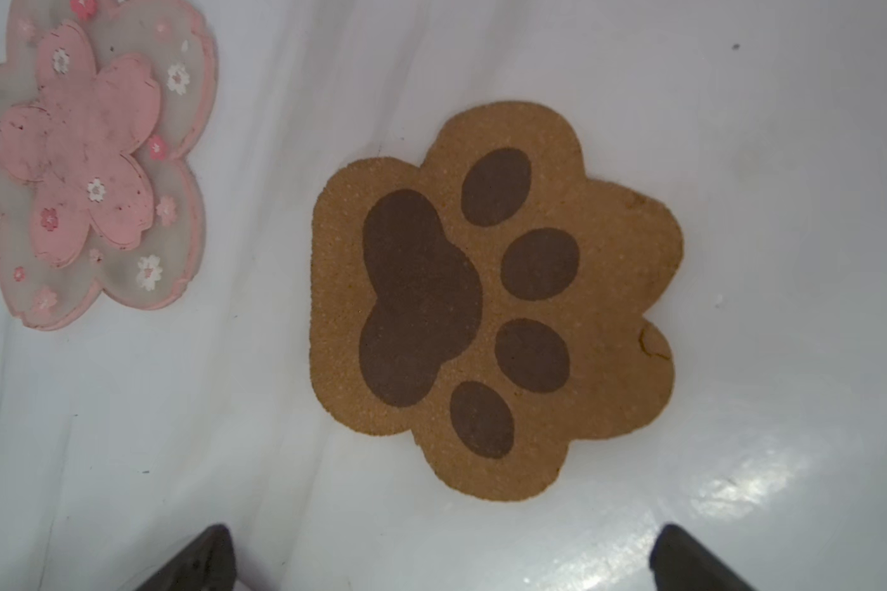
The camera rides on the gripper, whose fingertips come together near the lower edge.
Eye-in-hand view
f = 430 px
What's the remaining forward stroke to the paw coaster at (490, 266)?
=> Close to 6.9 centimetres.
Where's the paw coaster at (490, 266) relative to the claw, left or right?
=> Hmm, right.
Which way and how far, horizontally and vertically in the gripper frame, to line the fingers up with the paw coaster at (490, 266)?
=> Move 1.9 centimetres to the right and 3.6 centimetres up.
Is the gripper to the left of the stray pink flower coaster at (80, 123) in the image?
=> no
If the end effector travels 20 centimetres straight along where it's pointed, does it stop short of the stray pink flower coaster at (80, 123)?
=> no
